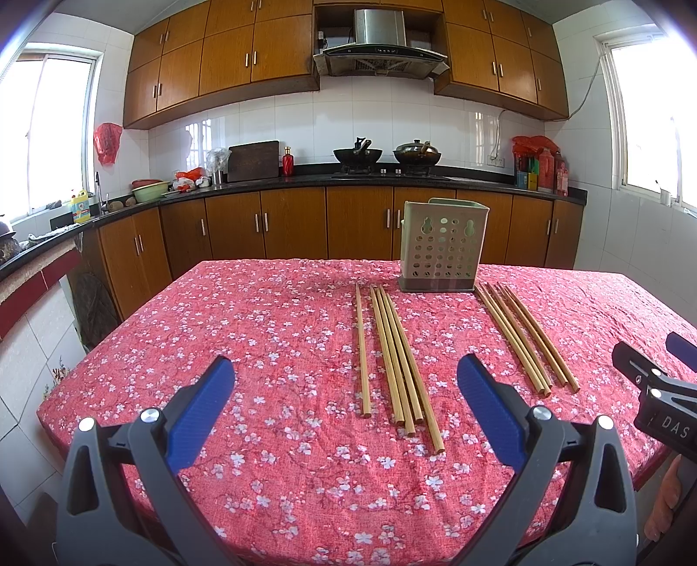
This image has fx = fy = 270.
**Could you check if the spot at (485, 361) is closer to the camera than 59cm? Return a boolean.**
true

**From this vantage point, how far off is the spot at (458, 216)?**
36.9cm

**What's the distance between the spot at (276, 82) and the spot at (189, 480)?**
199.9cm

